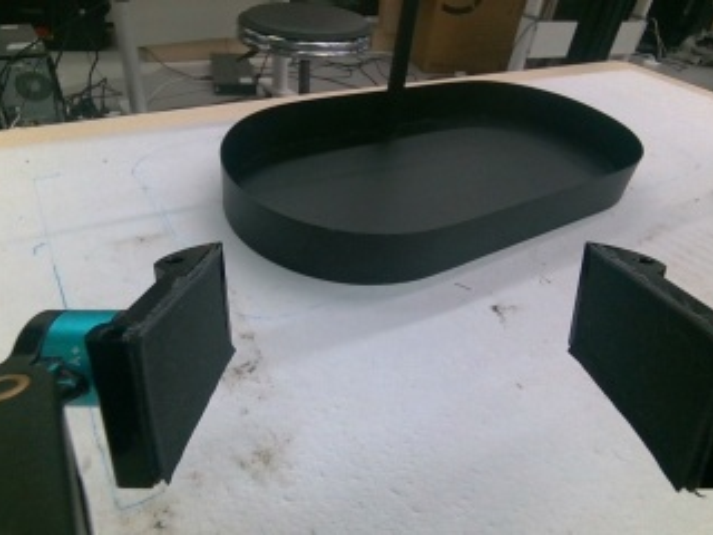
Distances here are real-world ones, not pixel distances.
Calculate the distance from the spot at column 397, row 480 to the spot at column 658, row 139.
about 0.426 m
How far does the spot at column 286, row 493 lie from the point of view of this shot?
about 0.153 m
Compute the norm of the vector from the spot at column 99, row 21 to the spot at column 647, row 99.
about 2.286 m
How much distance lies between the spot at column 41, row 21 and the spot at column 7, row 150, point to point?
about 2.252 m
Seen from the camera, which is farther off, the spot at column 41, row 21 or the spot at column 647, row 99?
the spot at column 41, row 21
does the spot at column 7, row 150 sit further than 0.13 m away from the lens
yes
Does the spot at column 99, row 21 appear deeper in the image than the spot at column 397, row 480?
yes
What is the depth value of the spot at column 658, row 139?
about 0.438 m
